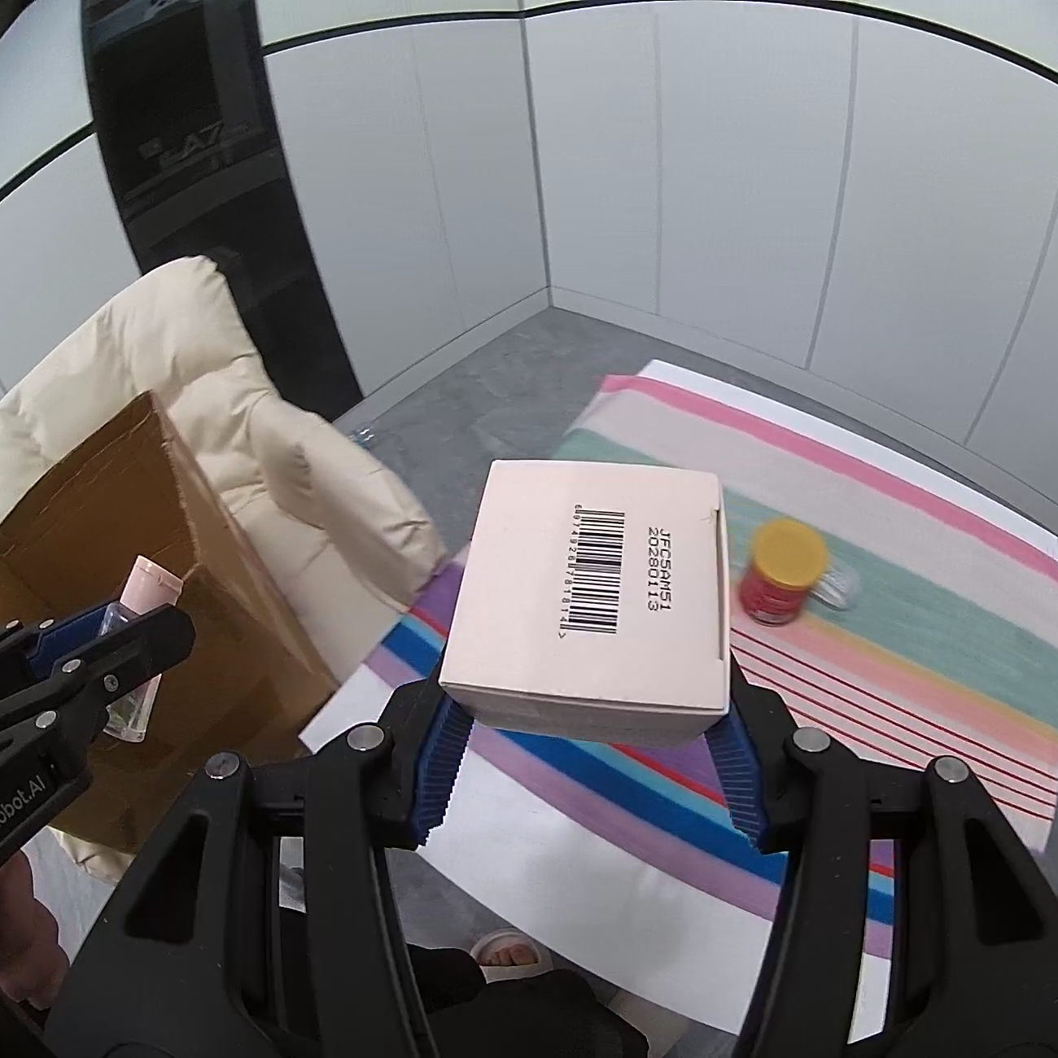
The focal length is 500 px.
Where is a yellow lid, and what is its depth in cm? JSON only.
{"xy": [789, 553], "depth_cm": 31.9}
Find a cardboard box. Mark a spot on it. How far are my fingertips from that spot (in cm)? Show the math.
Where the fingertips would meet: at (585, 650), depth ≈ 12.9 cm
Cardboard box: at (590, 618), depth ≈ 8.8 cm
Ahead = object depth - fingertip depth = 8.8 - 12.9 = -4.1 cm
Right of the fingertips ≈ 0.1 cm
Down from the fingertips ≈ -1.8 cm
Total distance = sqrt(ahead^2 + right^2 + down^2) = sqrt((-4.1)^2 + 0.1^2 + (-1.8)^2) = 4.5 cm
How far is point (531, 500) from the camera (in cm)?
10.3
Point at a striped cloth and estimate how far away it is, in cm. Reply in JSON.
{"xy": [952, 652], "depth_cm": 31.3}
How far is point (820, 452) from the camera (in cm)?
46.4
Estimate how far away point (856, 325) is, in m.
1.000
